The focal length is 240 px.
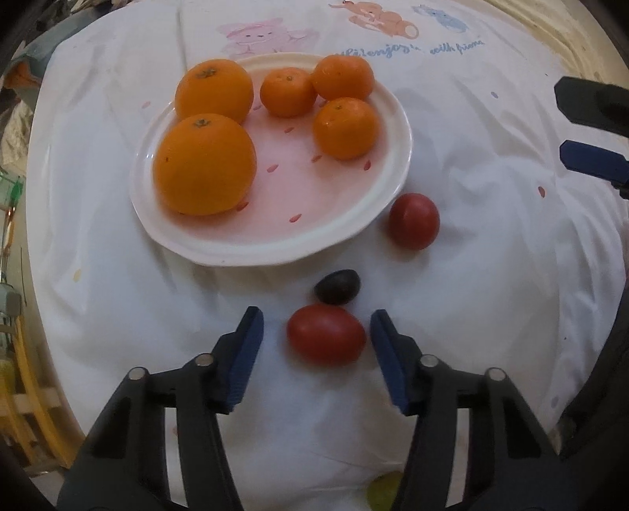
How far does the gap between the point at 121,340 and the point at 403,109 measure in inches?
9.44

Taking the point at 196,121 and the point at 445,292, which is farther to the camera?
the point at 445,292

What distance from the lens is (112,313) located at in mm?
107

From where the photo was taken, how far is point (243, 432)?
10.2 cm

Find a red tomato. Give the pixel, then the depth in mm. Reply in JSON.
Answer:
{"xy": [325, 335], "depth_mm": 107}

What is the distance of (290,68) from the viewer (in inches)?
5.87

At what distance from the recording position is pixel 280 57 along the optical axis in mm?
166

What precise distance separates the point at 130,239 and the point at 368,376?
0.17 m

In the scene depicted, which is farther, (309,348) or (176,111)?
(176,111)

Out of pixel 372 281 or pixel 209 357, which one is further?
pixel 372 281

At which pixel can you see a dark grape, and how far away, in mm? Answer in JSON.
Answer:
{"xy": [337, 285], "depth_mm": 121}

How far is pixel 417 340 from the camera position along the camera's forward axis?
11.8 cm

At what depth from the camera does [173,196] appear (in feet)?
0.36

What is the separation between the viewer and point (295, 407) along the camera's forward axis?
109 millimetres

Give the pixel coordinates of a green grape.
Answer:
[382, 491]

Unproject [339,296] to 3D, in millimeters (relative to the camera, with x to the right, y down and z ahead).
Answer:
(12, 22, 120)

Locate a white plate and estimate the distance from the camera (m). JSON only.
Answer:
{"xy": [353, 224], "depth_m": 0.117}

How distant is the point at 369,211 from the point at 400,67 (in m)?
0.18

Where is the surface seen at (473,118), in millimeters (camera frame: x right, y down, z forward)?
(148, -125, 165)

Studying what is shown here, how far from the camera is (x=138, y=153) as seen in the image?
0.440 ft

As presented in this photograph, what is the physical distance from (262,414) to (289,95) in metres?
0.20
